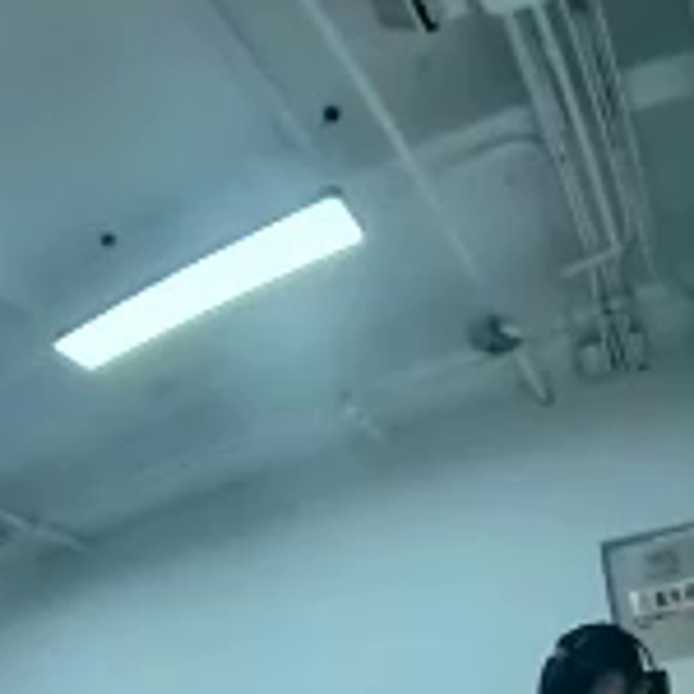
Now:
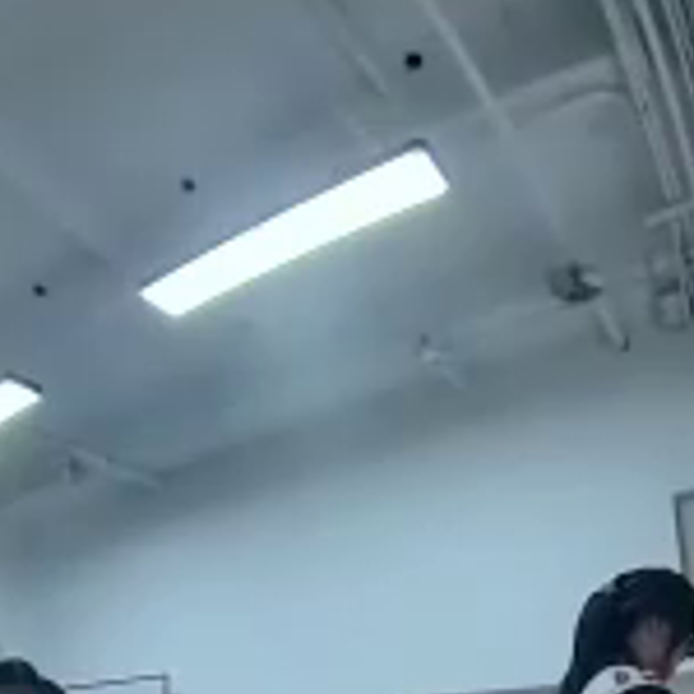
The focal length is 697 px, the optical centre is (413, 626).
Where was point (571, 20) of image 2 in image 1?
[485, 69]
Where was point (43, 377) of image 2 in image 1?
out of view
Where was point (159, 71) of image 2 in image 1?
[78, 120]
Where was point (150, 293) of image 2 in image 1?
[67, 347]
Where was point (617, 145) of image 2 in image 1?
[534, 195]
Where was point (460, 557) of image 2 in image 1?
[386, 614]
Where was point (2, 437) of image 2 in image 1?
out of view
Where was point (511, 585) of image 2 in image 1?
[439, 641]
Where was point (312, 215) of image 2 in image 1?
[226, 263]
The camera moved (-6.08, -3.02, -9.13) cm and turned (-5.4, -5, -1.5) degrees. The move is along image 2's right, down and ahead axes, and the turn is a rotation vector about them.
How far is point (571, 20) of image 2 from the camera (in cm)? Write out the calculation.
Same point in image 1: (485, 69)
Lens distortion: too large to triangulate
Estimated depth ≈ 184.2 cm
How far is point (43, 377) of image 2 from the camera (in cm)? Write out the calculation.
Same point in image 1: out of view, so can't triangulate
Estimated depth ≈ 366.2 cm
